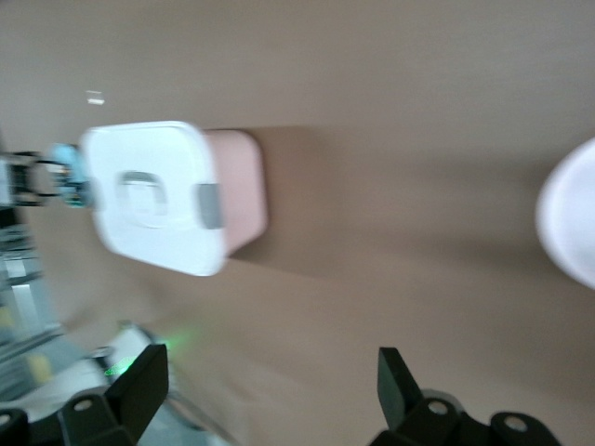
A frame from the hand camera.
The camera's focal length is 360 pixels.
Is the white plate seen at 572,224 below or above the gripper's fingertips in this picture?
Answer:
above
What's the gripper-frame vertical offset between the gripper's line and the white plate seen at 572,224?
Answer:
3.3 centimeters up
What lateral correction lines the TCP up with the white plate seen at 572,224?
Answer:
31.3 centimeters to the right
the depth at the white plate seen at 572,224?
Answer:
39.3 centimeters
